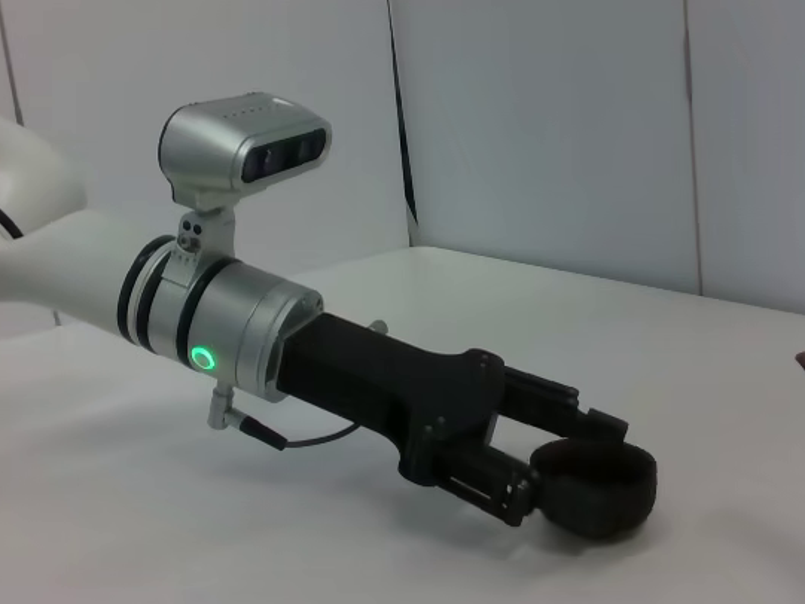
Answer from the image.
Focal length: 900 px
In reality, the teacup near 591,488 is 5 cm wide.
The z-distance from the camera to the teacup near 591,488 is 36 cm.
